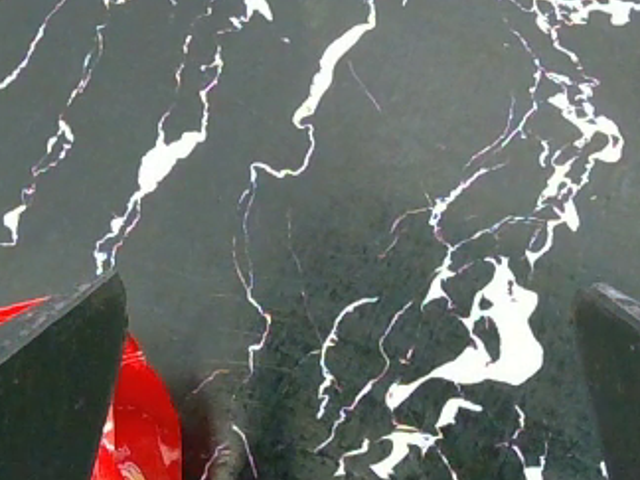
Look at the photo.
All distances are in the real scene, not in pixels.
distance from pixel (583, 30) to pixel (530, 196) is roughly 2.8in
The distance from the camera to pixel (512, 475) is 8.6in.
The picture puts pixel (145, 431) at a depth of 7.8in.
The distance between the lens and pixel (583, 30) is 10.6in.
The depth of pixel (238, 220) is 10.0in.
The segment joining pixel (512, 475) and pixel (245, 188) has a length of 4.8in.
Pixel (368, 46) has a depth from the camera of 10.8in.
